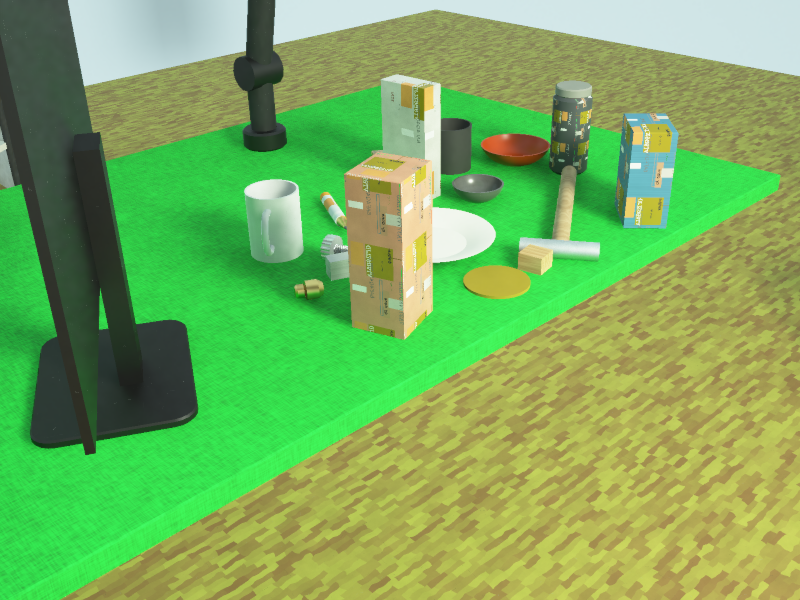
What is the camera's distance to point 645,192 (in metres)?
1.329

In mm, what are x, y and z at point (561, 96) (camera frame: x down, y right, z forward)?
(-335, 266, 1493)

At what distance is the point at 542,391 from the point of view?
8.514ft

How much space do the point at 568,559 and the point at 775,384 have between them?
971 millimetres

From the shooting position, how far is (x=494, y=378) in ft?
8.722

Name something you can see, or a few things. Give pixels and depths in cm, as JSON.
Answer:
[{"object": "bowl", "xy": [477, 187], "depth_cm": 149.1}, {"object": "jar", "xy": [570, 126], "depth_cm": 150.5}]

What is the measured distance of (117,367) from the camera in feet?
3.236

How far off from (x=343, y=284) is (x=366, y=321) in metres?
0.130

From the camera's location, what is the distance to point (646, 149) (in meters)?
1.298

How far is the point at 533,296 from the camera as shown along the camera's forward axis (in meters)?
1.179

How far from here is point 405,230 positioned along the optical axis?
3.373ft

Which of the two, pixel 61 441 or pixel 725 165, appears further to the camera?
pixel 725 165

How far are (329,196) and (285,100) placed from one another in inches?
154.16

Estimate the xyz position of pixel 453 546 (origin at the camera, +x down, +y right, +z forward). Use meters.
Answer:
(0.561, 0.122, 2.063)

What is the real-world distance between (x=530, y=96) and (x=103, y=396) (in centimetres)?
450.2

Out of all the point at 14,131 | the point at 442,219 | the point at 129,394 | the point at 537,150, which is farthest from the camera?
the point at 537,150

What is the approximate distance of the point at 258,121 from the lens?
5.506ft
